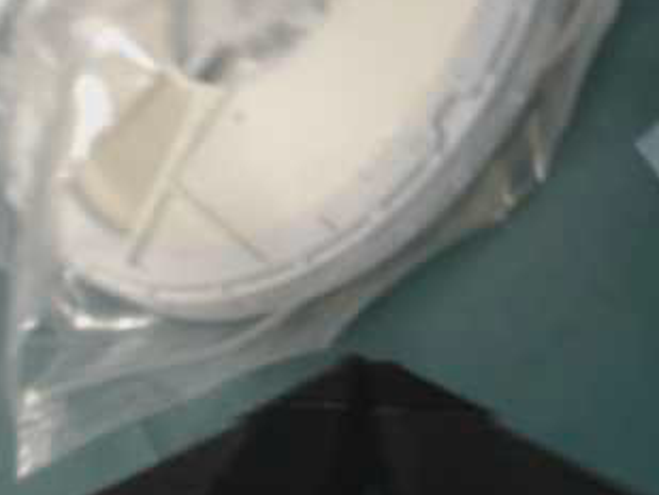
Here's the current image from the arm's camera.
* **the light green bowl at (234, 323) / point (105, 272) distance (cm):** Not in frame
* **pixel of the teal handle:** Can't see any teal handle
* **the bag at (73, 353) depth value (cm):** 37.4
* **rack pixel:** Rack not found
